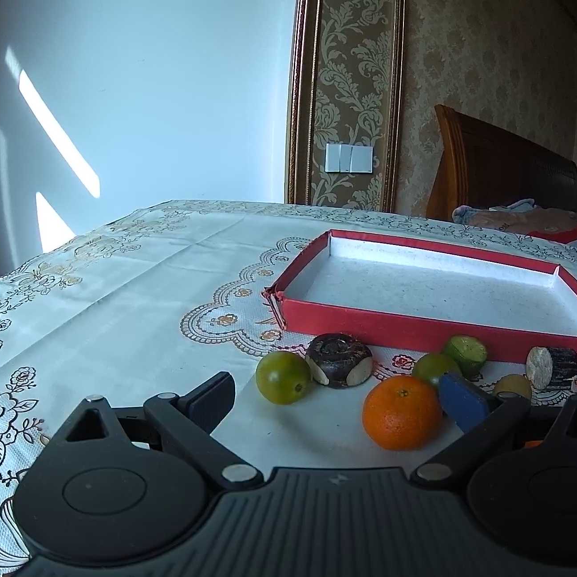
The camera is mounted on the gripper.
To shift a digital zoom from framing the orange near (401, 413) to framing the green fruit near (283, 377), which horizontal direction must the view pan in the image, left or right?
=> left
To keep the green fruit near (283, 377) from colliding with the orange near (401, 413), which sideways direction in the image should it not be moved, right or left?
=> right
